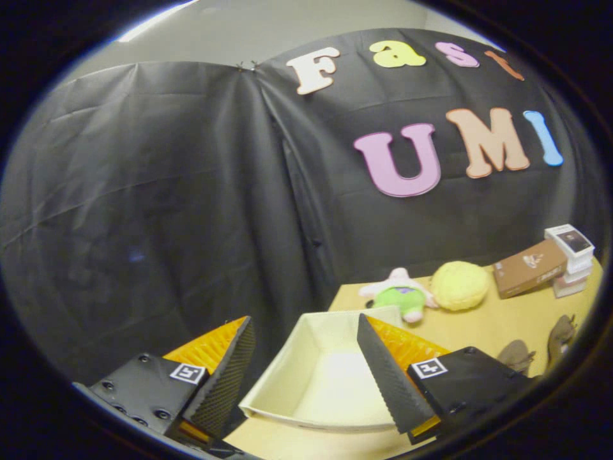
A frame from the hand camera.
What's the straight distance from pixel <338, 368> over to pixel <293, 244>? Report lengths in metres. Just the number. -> 0.619
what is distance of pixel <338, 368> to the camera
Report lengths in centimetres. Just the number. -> 36.2
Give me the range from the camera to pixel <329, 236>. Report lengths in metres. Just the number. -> 0.945
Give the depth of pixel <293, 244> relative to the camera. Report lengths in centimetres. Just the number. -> 90.0
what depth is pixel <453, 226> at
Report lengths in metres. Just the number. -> 0.707
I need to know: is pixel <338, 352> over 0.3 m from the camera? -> yes
